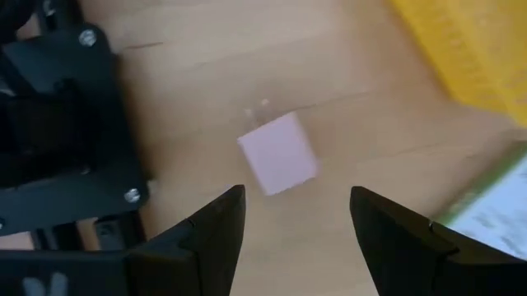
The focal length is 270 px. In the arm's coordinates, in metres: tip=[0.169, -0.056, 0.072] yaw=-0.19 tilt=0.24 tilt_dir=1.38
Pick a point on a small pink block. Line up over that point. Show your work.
Small pink block: pixel (278, 154)
Where the gripper would land: (282, 169)
Error right in the picture ≈ -0.002 m
Error up in the picture ≈ 0.010 m
Picture right, in the arm's axes = (cos(yaw), sin(yaw)) = (cos(-0.19), sin(-0.19)) = (0.982, -0.189)
Picture up, in the arm's axes = (-sin(yaw), cos(yaw)) = (0.189, 0.982)
Move = error right × picture right + error up × picture up = -0.002 × (0.982, -0.189) + 0.010 × (0.189, 0.982) = (0.000, 0.010) m
Target = tip + move = (0.169, -0.056) + (0.000, 0.010) = (0.169, -0.046) m
Length of the move = √(0.000² + 0.010²) = 0.010 m
Lined up before moving (within 0.02 m)? 0.010 < 0.02, so yes
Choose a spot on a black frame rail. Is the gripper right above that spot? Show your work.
Black frame rail: pixel (57, 141)
Where the gripper would land: (282, 169)
Error right in the picture ≈ -0.127 m
Error up in the picture ≈ 0.020 m
Picture right, in the arm's axes = (cos(yaw), sin(yaw)) = (cos(-0.19), sin(-0.19)) = (0.982, -0.189)
Picture up, in the arm's axes = (-sin(yaw), cos(yaw)) = (0.189, 0.982)
Move = error right × picture right + error up × picture up = -0.127 × (0.982, -0.189) + 0.020 × (0.189, 0.982) = (-0.121, 0.044) m
Target = tip + move = (0.169, -0.056) + (-0.121, 0.044) = (0.048, -0.012) m
Length of the move = √((-0.121)² + 0.044²) = 0.129 m
Lined up (within 0.02 m)? 0.129 ≥ 0.02, so no
